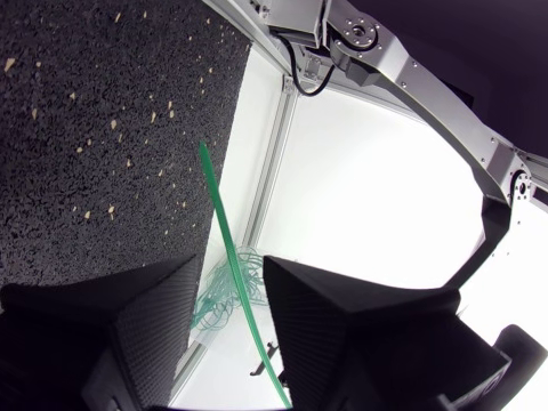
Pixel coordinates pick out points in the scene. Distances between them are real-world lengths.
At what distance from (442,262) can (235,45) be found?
2.777ft

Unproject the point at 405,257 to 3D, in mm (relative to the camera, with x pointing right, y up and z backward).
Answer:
(421, -165, -736)

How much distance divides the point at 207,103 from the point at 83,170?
14.8 centimetres

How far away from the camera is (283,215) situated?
30.33 inches

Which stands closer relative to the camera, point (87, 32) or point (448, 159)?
point (87, 32)

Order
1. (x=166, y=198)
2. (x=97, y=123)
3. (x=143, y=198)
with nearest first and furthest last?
(x=97, y=123), (x=143, y=198), (x=166, y=198)

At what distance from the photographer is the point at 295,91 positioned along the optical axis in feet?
1.990

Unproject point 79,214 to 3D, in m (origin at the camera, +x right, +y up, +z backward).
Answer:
(-0.110, -0.006, -0.118)

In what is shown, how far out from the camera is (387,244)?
737mm

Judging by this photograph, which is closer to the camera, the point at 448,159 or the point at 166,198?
the point at 166,198

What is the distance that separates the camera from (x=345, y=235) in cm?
75.5

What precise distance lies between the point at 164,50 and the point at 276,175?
578mm

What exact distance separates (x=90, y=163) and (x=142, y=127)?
0.048 meters

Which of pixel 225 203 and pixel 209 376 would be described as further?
pixel 209 376

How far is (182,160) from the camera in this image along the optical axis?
0.222 meters

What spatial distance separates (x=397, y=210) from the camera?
69.7 cm

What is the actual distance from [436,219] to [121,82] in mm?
819

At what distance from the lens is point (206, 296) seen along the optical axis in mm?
478

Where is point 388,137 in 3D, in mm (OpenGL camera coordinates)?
(315, 176, -637)

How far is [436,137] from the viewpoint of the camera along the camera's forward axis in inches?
23.80

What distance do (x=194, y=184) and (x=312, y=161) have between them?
0.484 meters

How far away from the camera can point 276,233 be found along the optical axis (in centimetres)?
79.5

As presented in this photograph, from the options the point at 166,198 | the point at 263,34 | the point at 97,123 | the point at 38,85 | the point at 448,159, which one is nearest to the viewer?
the point at 38,85
